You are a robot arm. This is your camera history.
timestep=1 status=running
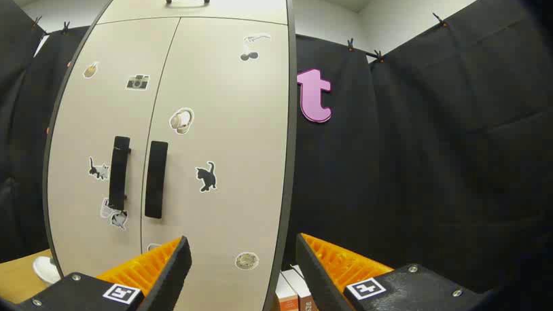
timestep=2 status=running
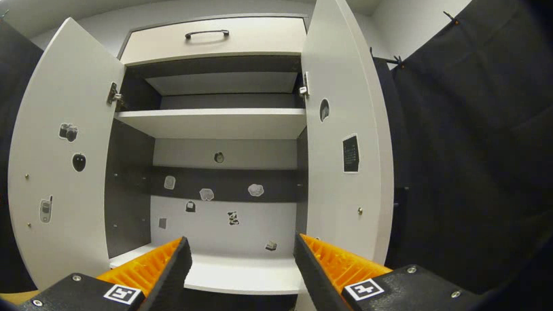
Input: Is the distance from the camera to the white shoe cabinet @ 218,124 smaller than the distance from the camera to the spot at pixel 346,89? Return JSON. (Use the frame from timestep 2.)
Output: {"result": false}
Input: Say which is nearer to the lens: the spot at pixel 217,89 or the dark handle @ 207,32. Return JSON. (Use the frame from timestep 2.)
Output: {"result": "dark handle @ 207,32"}
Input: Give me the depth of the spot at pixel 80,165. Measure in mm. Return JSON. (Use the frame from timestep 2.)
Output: {"result_mm": 307}
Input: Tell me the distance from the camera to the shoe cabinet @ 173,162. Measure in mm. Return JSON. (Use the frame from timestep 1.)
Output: {"result_mm": 369}
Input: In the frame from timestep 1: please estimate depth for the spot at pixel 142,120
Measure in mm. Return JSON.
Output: {"result_mm": 361}
